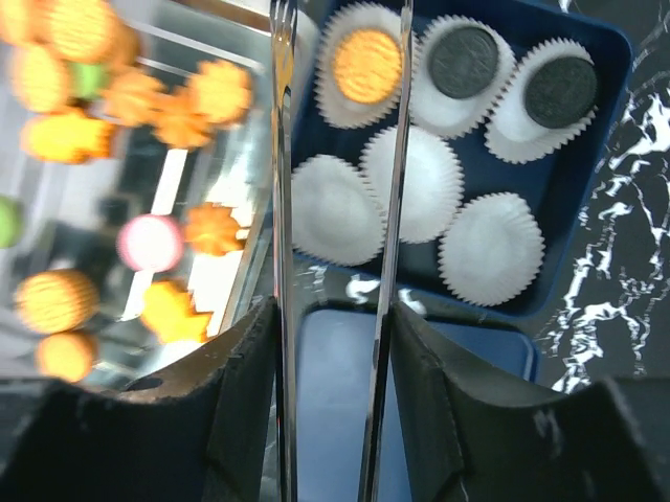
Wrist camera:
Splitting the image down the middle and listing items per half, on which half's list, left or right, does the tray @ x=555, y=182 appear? right
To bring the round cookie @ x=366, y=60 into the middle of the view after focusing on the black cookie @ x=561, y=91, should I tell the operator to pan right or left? left
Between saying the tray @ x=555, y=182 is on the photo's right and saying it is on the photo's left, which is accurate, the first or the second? the first
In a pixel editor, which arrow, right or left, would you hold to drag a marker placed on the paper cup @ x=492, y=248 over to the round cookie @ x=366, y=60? left
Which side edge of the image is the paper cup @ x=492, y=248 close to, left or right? right
